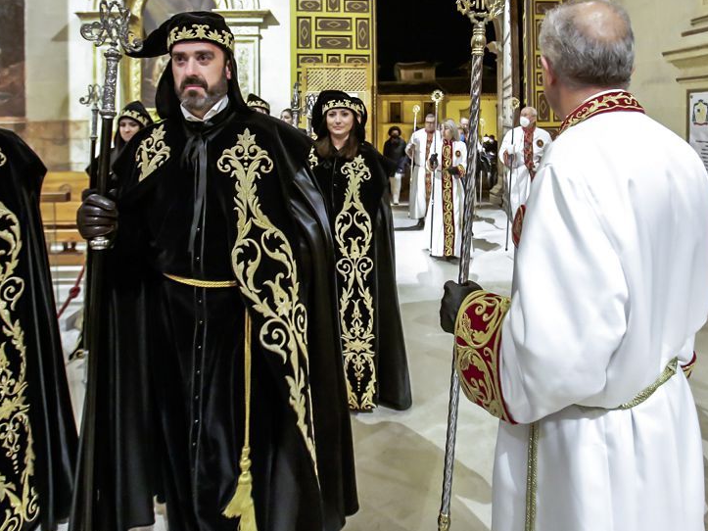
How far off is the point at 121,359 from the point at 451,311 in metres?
1.28

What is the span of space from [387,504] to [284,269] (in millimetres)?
1564

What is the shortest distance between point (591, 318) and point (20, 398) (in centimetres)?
247

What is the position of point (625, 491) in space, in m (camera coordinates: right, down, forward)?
(0.59, 0.49, 1.58)

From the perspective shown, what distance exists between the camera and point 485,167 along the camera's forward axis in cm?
1277

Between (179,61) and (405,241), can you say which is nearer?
(179,61)

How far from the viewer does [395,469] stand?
12.4 ft

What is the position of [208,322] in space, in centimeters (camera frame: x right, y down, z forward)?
(-48, 19, 242)

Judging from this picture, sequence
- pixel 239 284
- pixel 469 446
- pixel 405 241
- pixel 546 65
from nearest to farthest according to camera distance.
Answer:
pixel 546 65 < pixel 239 284 < pixel 469 446 < pixel 405 241

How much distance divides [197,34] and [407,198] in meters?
16.3

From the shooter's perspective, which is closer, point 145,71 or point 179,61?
point 179,61

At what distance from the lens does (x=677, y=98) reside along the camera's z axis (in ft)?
29.5

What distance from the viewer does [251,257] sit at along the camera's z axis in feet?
7.74

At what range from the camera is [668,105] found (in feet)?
30.3

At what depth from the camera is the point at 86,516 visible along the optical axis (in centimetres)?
206

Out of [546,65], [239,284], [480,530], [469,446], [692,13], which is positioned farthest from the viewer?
[692,13]

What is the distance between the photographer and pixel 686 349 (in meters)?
1.77

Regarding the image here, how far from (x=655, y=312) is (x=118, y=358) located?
1.77 metres

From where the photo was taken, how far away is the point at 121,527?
8.49 ft

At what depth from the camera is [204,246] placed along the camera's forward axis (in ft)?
7.88

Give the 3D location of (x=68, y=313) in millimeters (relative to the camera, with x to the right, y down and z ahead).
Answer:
(-2885, 486, 7535)

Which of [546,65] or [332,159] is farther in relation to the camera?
[332,159]

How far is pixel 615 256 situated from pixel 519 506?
0.66 m
